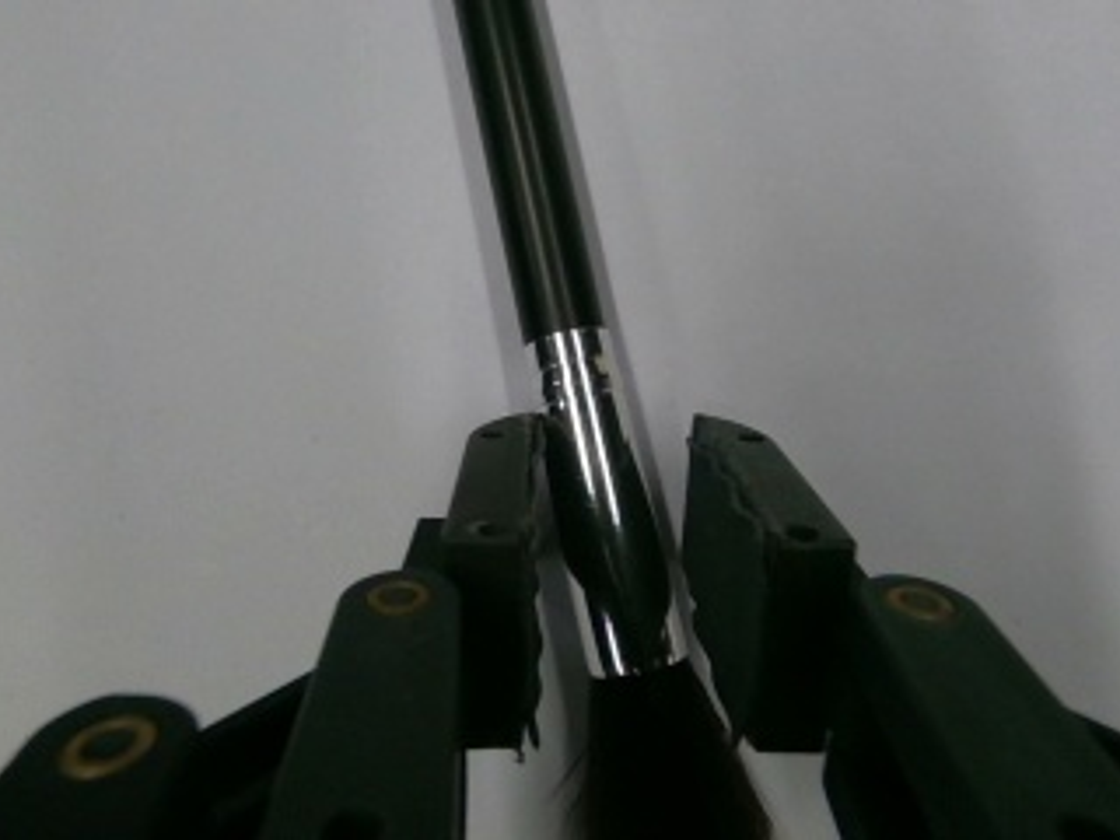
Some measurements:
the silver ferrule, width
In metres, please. 0.011
